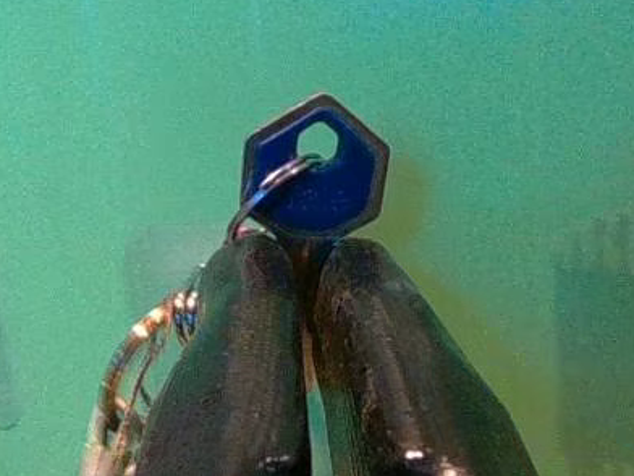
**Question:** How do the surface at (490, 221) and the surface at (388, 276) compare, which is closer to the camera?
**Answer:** The surface at (388, 276)

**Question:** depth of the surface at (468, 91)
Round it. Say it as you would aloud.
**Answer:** Eleven centimetres

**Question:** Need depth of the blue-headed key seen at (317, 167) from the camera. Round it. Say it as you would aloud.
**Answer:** Ten centimetres

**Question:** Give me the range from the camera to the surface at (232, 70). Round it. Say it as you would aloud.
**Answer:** Twelve centimetres

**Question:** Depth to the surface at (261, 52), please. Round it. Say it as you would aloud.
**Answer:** Twelve centimetres

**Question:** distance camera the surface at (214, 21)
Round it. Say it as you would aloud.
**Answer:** Twelve centimetres

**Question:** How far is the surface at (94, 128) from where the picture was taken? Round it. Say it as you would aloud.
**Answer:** Fourteen centimetres

